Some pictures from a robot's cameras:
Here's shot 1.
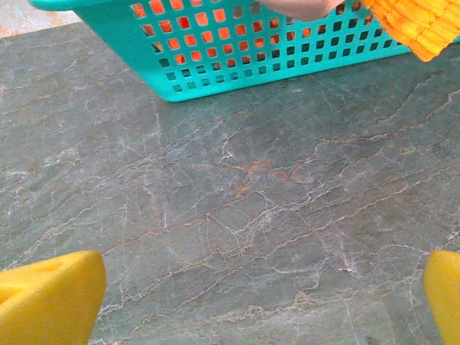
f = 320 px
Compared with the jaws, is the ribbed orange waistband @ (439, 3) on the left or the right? right
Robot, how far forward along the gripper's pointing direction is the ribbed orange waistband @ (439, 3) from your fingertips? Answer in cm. about 8.8 centimetres
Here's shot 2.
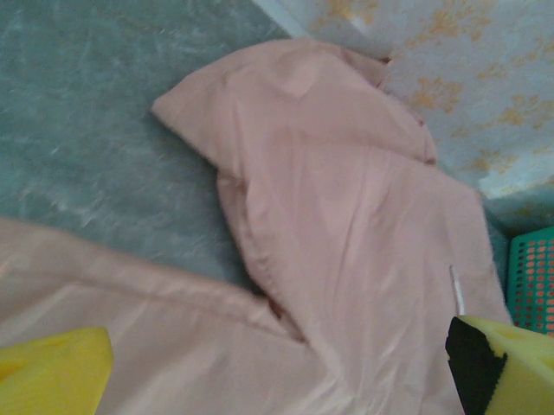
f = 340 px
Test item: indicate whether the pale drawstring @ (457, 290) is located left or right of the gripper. right
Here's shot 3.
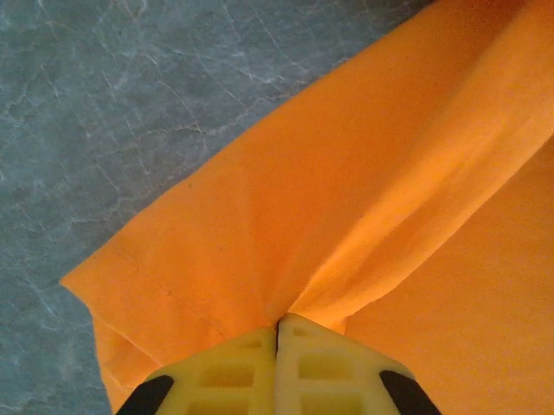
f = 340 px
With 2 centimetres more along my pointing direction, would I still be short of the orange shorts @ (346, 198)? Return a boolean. true
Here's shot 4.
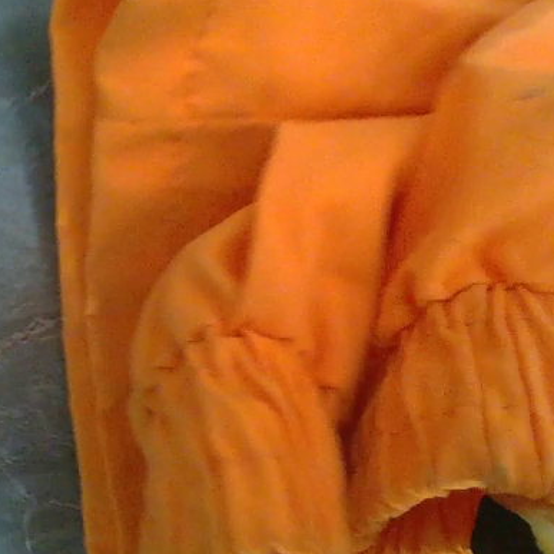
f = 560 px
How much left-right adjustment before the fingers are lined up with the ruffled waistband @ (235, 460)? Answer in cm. 0.2 centimetres to the right
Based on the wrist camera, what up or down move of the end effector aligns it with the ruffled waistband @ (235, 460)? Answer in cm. 1.3 centimetres up
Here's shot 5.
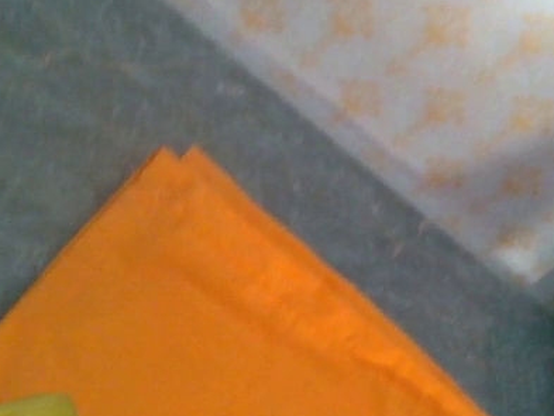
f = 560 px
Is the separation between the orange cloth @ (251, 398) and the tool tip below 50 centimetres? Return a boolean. true
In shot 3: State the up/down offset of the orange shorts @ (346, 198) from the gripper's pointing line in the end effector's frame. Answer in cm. 2.5 centimetres up
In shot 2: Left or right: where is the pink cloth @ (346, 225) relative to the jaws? right
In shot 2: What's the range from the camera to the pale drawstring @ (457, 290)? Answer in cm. about 37.5 centimetres
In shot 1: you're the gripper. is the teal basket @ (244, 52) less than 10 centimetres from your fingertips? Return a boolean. false
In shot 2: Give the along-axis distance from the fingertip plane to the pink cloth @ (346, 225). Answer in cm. about 19.6 centimetres
